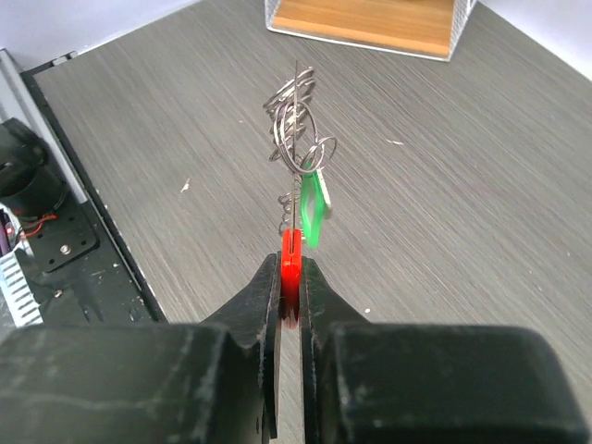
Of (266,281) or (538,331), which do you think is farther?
(538,331)

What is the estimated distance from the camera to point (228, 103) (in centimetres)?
53.2

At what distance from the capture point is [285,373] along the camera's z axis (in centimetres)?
38.0

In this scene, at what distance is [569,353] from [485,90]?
14.77 inches

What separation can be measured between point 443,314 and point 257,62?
451 millimetres

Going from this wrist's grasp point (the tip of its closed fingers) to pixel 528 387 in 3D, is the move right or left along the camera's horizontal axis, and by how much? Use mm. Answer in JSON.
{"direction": "right", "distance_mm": 23}

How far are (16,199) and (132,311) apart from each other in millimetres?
177

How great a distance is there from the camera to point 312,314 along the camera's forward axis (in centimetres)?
8.7

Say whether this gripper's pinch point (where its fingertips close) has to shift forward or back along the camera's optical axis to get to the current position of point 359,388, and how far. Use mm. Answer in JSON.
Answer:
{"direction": "back", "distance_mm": 114}

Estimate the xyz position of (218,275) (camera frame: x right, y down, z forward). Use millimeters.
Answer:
(-92, 63, 424)

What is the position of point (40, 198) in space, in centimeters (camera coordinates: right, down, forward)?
(-29.9, -2.7, 41.6)

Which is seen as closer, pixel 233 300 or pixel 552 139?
pixel 233 300

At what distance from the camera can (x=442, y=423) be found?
0.096ft

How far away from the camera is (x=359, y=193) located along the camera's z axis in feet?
1.537

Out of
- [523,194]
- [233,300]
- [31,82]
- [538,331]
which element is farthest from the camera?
[31,82]

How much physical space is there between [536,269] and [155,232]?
1.517 feet

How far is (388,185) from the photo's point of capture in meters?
0.474

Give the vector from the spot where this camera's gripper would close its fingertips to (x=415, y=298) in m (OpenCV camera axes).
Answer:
(0.138, 0.070, 0.264)

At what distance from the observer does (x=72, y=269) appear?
423 millimetres

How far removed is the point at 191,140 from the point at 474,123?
0.403 metres

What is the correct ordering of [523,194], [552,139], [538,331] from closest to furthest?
[538,331] < [523,194] < [552,139]

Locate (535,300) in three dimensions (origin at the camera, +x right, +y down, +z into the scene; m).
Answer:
(0.273, 0.090, 0.412)

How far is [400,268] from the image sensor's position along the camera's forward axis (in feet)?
1.403

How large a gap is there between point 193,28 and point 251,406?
0.666m

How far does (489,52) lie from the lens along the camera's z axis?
1.890ft

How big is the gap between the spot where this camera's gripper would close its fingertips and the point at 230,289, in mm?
284

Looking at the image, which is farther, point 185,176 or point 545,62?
point 545,62
